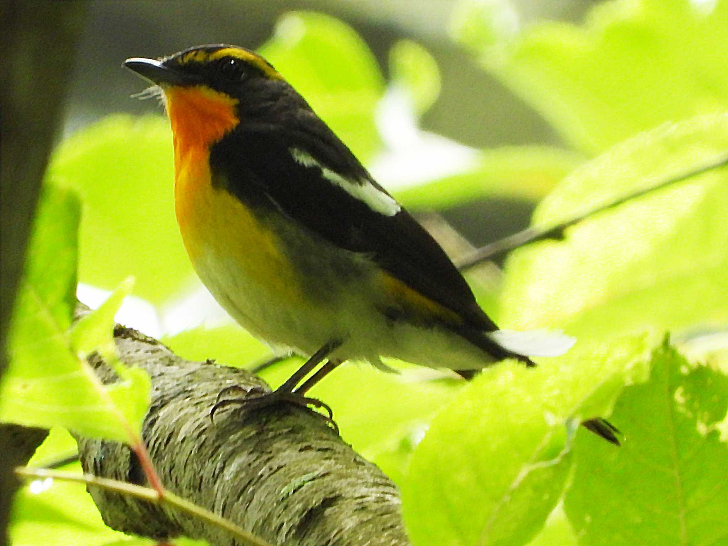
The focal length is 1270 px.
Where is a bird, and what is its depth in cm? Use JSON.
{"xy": [309, 233], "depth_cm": 25.2}
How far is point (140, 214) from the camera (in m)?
0.218
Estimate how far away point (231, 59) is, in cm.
28.7
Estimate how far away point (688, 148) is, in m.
0.191
